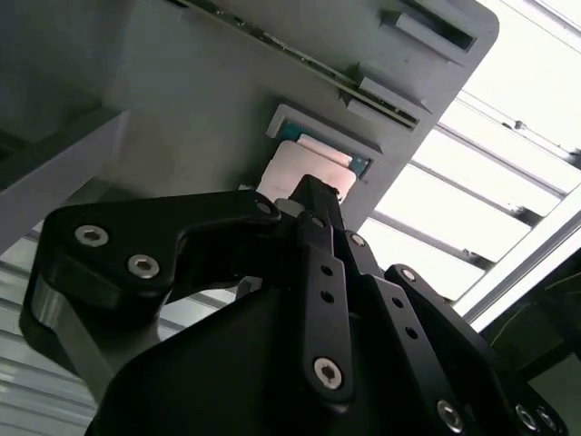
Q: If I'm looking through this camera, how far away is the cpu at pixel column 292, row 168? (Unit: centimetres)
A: roughly 18.0 cm
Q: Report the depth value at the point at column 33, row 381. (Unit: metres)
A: roughly 0.329 m
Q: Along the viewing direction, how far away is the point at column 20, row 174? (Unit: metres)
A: roughly 0.120 m
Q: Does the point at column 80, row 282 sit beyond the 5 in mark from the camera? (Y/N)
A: N
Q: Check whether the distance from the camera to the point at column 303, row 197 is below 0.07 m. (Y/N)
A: N
